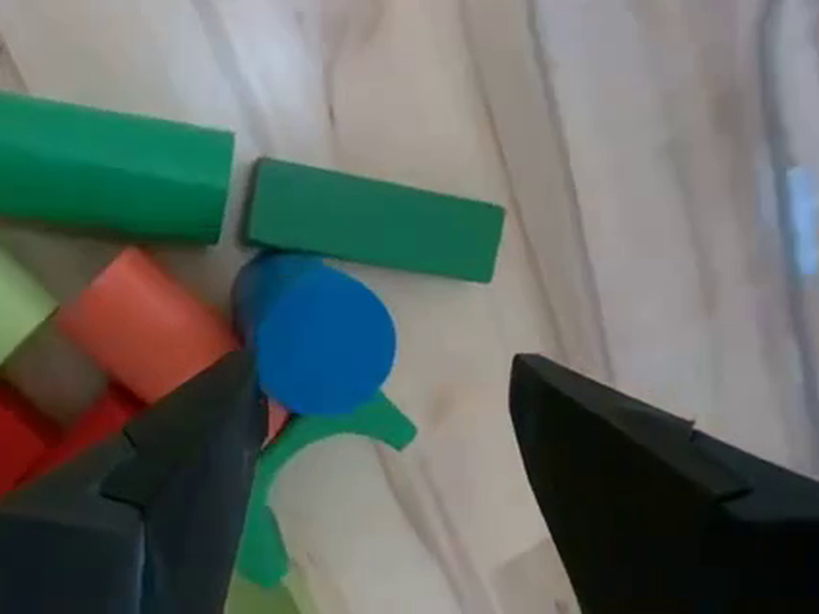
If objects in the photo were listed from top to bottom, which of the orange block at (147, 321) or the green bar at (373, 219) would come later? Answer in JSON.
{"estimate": "the orange block"}
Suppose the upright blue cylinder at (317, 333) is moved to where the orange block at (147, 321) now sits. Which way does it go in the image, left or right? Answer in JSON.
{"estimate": "left"}
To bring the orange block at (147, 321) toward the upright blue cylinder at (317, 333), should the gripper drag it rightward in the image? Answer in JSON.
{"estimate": "yes"}
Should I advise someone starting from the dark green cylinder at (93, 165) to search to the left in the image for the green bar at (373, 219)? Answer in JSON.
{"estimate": "no"}
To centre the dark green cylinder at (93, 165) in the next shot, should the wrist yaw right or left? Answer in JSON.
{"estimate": "left"}
